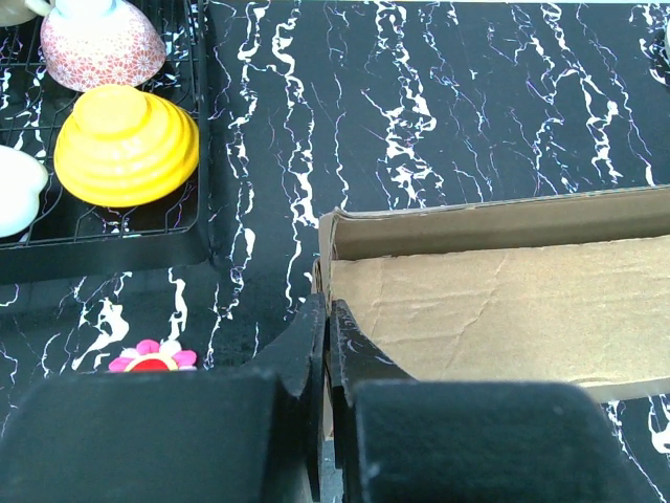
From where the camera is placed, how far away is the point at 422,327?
0.149 metres

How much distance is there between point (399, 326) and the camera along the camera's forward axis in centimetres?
14.9

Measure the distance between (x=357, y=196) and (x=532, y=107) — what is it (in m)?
0.232

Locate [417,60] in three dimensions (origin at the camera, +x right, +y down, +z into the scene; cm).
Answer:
(9.4, -22.6, 47.0)

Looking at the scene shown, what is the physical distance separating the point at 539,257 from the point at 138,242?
0.249 m

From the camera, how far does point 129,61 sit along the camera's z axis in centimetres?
38.8

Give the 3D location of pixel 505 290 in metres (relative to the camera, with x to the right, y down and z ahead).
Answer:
(0.065, 0.014, 0.157)

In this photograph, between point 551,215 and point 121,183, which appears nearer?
point 551,215

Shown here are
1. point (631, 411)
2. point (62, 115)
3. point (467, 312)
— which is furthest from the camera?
point (62, 115)

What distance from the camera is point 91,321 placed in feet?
1.067

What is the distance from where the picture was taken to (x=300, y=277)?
35.0cm

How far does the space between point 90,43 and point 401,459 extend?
1.514 feet

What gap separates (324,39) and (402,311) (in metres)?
0.429

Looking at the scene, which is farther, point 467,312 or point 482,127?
point 482,127

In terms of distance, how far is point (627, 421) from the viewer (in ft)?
1.022

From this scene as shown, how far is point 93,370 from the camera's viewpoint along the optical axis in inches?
12.19

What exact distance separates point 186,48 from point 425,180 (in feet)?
1.018

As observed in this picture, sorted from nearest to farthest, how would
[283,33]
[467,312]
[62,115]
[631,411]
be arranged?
[467,312], [631,411], [62,115], [283,33]

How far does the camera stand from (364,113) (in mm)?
431

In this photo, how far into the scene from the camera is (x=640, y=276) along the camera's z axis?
6.42 inches

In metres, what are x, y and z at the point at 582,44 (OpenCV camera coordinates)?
(0.303, -0.259, 0.497)

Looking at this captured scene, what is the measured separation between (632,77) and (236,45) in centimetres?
46.6

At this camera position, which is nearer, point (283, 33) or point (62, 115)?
point (62, 115)
